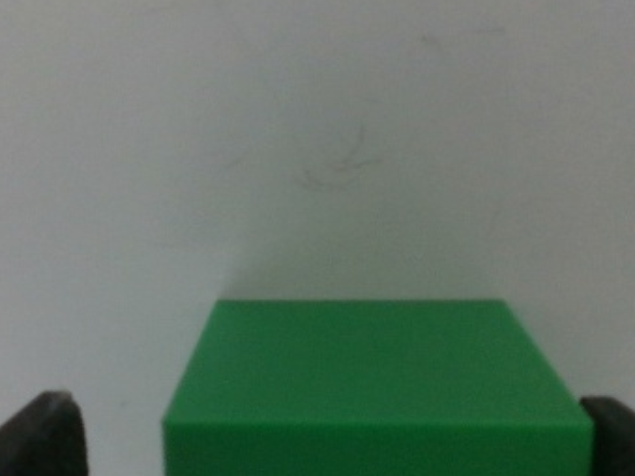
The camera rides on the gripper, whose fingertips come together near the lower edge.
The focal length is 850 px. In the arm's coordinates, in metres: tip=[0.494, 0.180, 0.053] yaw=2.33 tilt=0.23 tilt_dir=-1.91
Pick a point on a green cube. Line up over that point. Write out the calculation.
Green cube: pixel (377, 426)
Where the gripper would land: (326, 455)
Gap right in the picture ≈ 0.006 m
Gap up in the picture ≈ 0.011 m
Picture right, in the arm's axes = (cos(yaw), sin(yaw)) = (cos(2.33), sin(2.33)) = (-0.688, 0.725)
Picture up, in the arm's axes = (-sin(yaw), cos(yaw)) = (-0.725, -0.688)
Move = gap right × picture right + gap up × picture up = 0.006 × (-0.688, 0.725) + 0.011 × (-0.725, -0.688) = (-0.012, -0.003) m
Goal = tip + move = (0.494, 0.180) + (-0.012, -0.003) = (0.482, 0.177) m
Distance to move = √((-0.012)² + (-0.003)²) = 0.012 m
Lined up already (within 0.02 m)? 0.012 < 0.02, so yes
